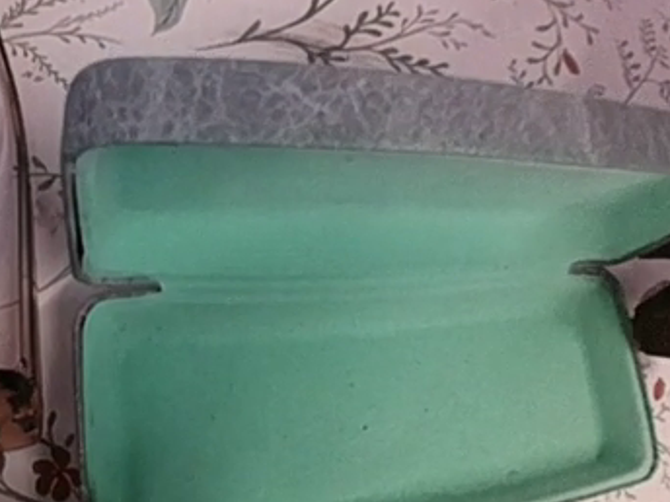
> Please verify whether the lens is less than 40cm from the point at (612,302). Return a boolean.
true
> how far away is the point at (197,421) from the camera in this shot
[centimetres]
I'd say 15.7cm.
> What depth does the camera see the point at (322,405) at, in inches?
It's about 6.6in away.
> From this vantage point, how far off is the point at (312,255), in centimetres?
Around 15.4cm.
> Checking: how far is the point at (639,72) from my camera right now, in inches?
The depth is 10.6in.
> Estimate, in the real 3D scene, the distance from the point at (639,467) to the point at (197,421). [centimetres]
Estimated: 12.7cm.
